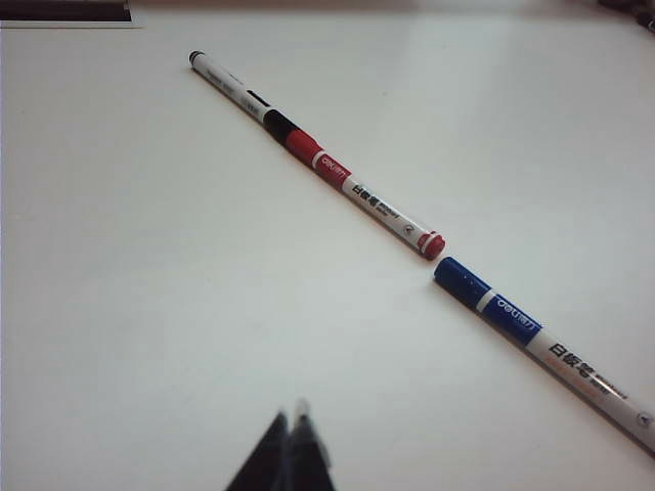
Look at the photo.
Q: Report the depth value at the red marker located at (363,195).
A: 311 mm
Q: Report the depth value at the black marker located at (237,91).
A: 384 mm
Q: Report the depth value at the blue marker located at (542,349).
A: 242 mm
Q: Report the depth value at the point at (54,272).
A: 244 mm
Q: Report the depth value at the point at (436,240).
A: 286 mm
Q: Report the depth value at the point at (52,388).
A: 201 mm
